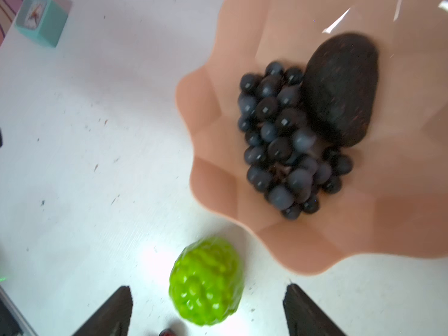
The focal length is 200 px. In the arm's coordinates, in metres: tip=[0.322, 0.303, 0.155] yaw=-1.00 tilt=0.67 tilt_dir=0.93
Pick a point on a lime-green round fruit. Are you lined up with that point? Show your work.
Lime-green round fruit: pixel (206, 277)
Going straight down, the gripper lands at: (236, 253)
Gap right in the picture ≈ -0.022 m
Gap up in the picture ≈ -0.013 m
Picture right, in the arm's axes = (cos(yaw), sin(yaw)) = (cos(-1.00), sin(-1.00)) = (0.540, -0.841)
Picture up, in the arm's axes = (-sin(yaw), cos(yaw)) = (0.841, 0.540)
Move = gap right × picture right + gap up × picture up = -0.022 × (0.540, -0.841) + (-0.013) × (0.841, 0.540) = (-0.023, 0.011) m
New position = tip + move = (0.322, 0.303) + (-0.023, 0.011) = (0.299, 0.314) m
Distance to move = √((-0.023)² + 0.011²) = 0.025 m
Lined up (within 0.02 m)? 0.025 ≥ 0.02, so no
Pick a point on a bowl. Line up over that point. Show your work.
Bowl: pixel (438, 133)
Going straight down, the gripper lands at: (236, 253)
Gap right in the picture ≈ 0.167 m
Gap up in the picture ≈ 0.096 m
Picture right, in the arm's axes = (cos(yaw), sin(yaw)) = (cos(-1.00), sin(-1.00)) = (0.540, -0.841)
Picture up, in the arm's axes = (-sin(yaw), cos(yaw)) = (0.841, 0.540)
Move = gap right × picture right + gap up × picture up = 0.167 × (0.540, -0.841) + 0.096 × (0.841, 0.540) = (0.171, -0.089) m
New position = tip + move = (0.322, 0.303) + (0.171, -0.089) = (0.493, 0.214) m
Distance to move = √(0.171² + (-0.089)²) = 0.193 m
Lined up before the move (within 0.02 m)? 0.193 ≥ 0.02, so no
